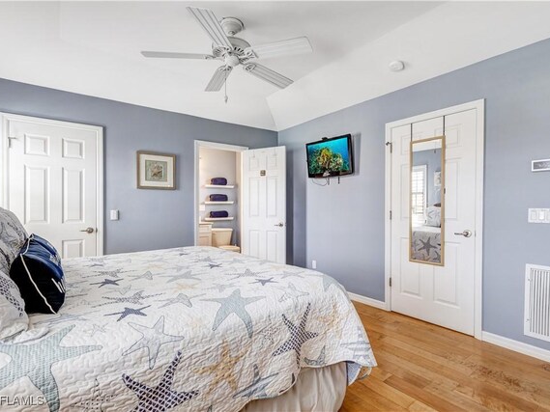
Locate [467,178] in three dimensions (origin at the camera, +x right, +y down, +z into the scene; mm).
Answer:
(1770, -250, 2587)

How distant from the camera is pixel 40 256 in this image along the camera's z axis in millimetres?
1374

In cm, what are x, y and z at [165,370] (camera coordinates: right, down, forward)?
(-37, 56, 101)

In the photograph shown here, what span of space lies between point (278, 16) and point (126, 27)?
131 centimetres

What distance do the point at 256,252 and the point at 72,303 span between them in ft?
11.0

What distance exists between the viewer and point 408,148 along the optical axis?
304cm

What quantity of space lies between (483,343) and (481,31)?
8.58ft

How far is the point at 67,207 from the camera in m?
3.33

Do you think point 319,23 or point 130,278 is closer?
point 130,278

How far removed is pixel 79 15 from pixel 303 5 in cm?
178

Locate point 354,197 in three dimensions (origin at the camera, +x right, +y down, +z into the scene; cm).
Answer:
(102, -11, 365)

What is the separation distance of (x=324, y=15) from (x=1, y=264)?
2.59 m

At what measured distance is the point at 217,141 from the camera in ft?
14.4

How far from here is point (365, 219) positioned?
3.51m

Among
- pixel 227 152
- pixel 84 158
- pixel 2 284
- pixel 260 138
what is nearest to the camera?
pixel 2 284

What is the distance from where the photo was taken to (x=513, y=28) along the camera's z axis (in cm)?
217

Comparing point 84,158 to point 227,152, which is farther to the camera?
point 227,152

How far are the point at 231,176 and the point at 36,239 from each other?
4.62m

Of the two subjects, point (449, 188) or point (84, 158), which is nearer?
point (449, 188)

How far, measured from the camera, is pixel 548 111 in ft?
6.99

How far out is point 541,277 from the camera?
216cm

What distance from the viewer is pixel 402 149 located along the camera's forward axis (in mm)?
3097

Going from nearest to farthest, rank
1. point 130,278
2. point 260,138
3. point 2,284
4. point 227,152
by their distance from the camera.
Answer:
1. point 2,284
2. point 130,278
3. point 260,138
4. point 227,152
